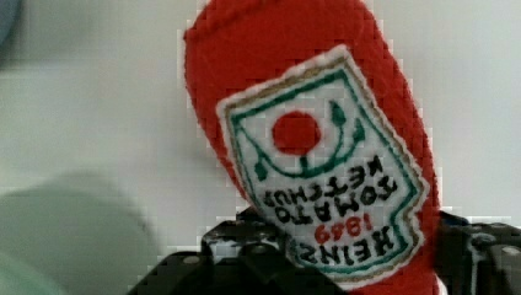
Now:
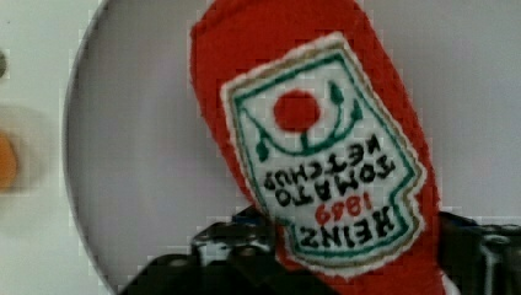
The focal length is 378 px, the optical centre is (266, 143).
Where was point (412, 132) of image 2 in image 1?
moved
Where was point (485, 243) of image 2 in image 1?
on the gripper
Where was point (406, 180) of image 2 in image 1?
moved
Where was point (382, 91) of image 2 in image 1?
moved
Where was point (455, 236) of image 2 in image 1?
on the gripper
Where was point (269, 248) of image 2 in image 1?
on the gripper
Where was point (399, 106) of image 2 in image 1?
moved
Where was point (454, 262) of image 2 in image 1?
on the gripper
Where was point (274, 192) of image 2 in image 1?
moved
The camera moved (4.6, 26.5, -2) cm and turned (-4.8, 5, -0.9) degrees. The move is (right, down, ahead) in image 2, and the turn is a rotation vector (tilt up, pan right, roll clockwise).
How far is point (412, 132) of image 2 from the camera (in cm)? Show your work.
Same point in image 1: it moved, so can't triangulate
Depth by eye ≈ 13.7 cm
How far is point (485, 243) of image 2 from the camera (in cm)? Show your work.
Same point in image 1: it moves with the camera, so can't triangulate
Depth by eye ≈ 11.8 cm
